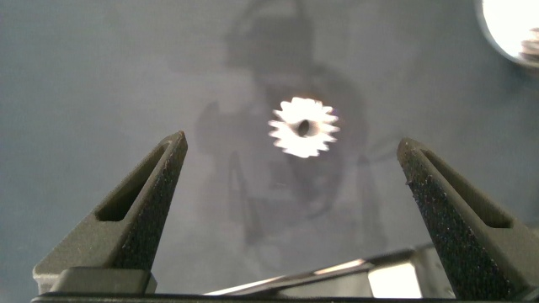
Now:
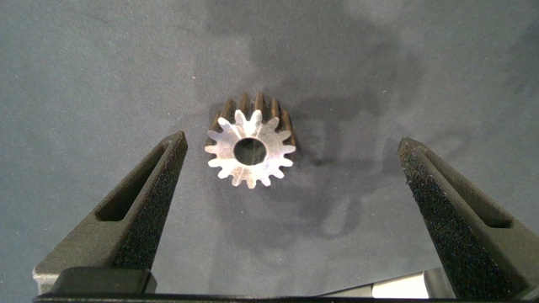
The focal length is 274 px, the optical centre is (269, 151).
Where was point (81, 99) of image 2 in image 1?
[182, 84]
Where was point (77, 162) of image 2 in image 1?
[164, 132]
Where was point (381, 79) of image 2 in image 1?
[391, 87]
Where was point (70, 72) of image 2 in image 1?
[180, 64]
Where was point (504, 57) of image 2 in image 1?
[470, 80]
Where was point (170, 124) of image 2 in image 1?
[241, 108]
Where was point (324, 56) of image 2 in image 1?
[355, 69]
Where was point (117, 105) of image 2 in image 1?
[206, 90]
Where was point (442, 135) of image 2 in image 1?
[430, 132]
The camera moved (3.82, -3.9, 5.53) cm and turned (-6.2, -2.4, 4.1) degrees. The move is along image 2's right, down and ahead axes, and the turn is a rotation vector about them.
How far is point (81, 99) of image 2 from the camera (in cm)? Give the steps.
Same point in image 1: (182, 84)
Lens distortion: small
With the camera's turn undone = (182, 84) rotated by (6.2, 2.4, -4.1) degrees = (186, 59)
Shift in x = 186 − 81 = 105 px
Pixels from centre = 186 − 269 = -83 px
Depth = (focal length × move right − pixels from centre × move ahead) / shift = (274 × 3.82 − (-83) × 5.53) / 105 = (1046.68 − (-458.99)) / 105 = 1505.67 / 105 = 14.3 cm
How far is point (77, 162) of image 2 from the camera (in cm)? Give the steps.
Same point in image 1: (164, 132)
Lens distortion: small
With the camera's turn undone = (164, 132) rotated by (6.2, 2.4, -4.1) degrees = (174, 110)
Shift in x = 174 − 77 = 97 px
Pixels from centre = 174 − 269 = -95 px
Depth = (focal length × move right − pixels from centre × move ahead) / shift = (274 × 3.82 − (-95) × 5.53) / 97 = (1046.68 − (-525.35)) / 97 = 1572.03 / 97 = 16.2 cm
